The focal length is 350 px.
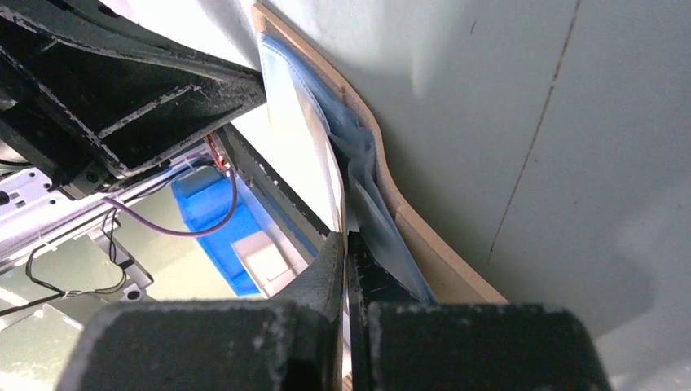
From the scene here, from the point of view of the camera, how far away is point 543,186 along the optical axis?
6.5 centimetres

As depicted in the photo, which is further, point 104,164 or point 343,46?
point 104,164

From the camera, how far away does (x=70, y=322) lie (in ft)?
2.181

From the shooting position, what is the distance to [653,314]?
0.198 ft

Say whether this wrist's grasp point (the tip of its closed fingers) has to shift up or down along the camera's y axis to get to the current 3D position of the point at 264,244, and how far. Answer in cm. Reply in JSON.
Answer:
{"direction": "down", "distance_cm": 6.2}

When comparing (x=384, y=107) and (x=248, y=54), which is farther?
(x=248, y=54)

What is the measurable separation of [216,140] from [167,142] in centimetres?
27.0

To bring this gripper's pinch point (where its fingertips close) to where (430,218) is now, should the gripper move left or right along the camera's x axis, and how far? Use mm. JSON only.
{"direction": "right", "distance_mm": 26}

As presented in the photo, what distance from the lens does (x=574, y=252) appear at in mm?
67

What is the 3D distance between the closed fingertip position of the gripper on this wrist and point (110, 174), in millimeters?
126

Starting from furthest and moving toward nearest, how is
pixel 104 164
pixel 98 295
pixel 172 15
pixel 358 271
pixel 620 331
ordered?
pixel 98 295 → pixel 172 15 → pixel 104 164 → pixel 358 271 → pixel 620 331

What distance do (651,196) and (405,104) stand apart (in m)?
0.053

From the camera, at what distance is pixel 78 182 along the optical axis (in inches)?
6.37

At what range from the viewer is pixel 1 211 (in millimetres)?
362

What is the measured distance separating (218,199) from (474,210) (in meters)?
0.721

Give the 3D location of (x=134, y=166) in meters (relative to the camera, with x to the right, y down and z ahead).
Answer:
(-0.107, -0.015, 0.175)

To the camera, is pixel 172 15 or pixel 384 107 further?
pixel 172 15

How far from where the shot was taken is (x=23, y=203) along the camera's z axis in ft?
1.210

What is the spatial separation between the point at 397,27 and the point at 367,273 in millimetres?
61

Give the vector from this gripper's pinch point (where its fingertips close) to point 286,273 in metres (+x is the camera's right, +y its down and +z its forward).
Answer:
(-0.102, 0.110, 0.433)

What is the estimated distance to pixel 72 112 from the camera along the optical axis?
15.3 cm

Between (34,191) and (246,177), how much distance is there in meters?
0.218

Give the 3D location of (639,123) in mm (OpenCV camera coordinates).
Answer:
(39, -10, 47)

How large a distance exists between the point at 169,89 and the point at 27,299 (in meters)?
0.926

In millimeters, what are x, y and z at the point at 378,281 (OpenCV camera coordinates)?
(8, 21, 89)

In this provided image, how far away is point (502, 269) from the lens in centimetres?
9.1

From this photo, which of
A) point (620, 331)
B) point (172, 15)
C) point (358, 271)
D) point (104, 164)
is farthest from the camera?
point (172, 15)
